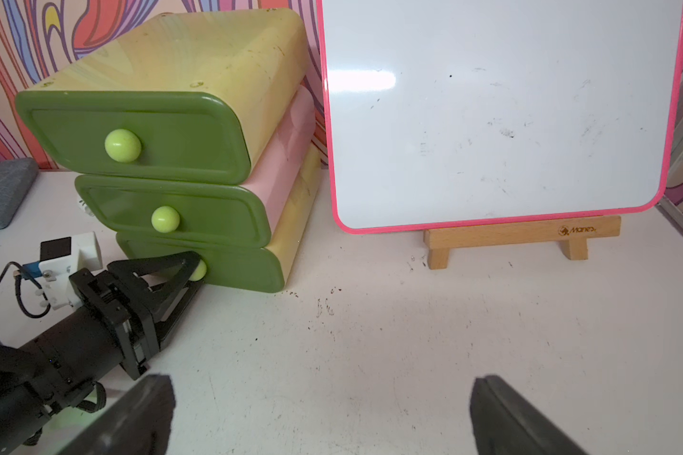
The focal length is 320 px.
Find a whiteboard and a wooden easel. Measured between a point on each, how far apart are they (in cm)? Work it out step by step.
Whiteboard: pixel (503, 39), depth ~ 31.2 cm
Wooden easel: pixel (569, 231), depth ~ 33.1 cm
Gap across the image ~ 19.4 cm
Depth gap = 33.1 - 31.2 = 1.9 cm
Total distance = sqrt(gap across the image**2 + depth gap**2) = sqrt(19.4**2 + 1.9**2) = 19.5 cm
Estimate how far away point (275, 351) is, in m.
0.324
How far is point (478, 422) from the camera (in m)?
0.092
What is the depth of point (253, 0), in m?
0.434
